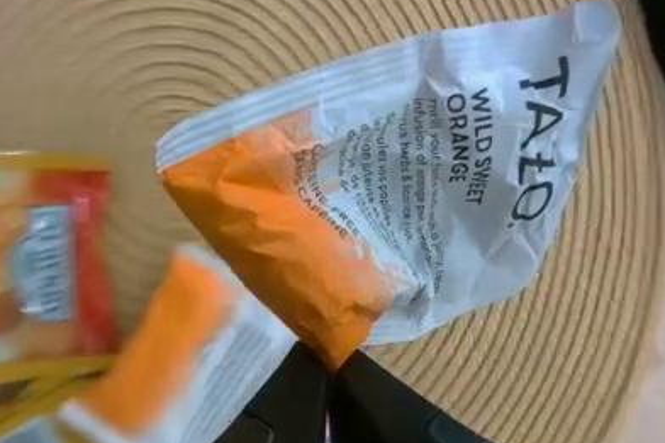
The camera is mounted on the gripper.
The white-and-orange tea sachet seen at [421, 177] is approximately 0.049 m in width.
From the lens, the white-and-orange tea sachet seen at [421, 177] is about 0.093 m away.
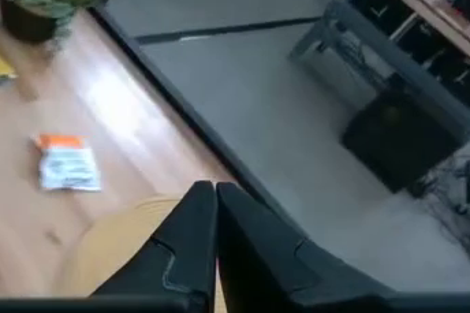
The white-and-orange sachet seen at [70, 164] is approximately 0.065 m in width.
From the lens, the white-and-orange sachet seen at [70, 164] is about 0.485 m away.
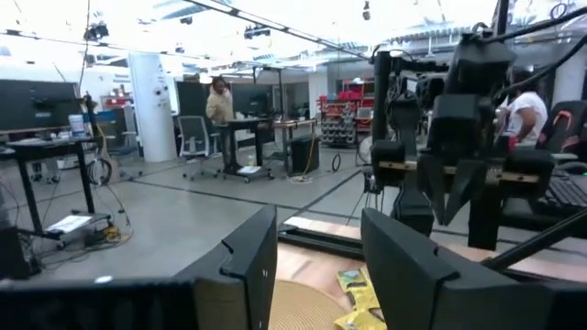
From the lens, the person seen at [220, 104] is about 4.605 m away.
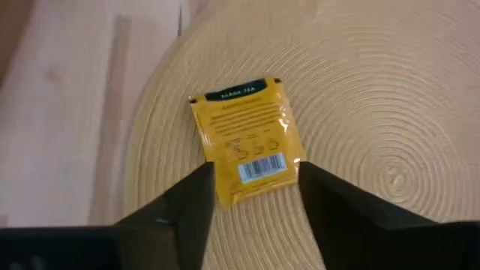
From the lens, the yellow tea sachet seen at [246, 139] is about 0.162 m away.
